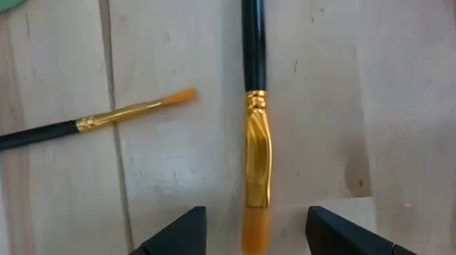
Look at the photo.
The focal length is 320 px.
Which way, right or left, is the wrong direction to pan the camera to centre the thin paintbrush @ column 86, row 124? right
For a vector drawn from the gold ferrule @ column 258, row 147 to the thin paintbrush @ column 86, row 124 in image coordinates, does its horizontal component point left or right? left
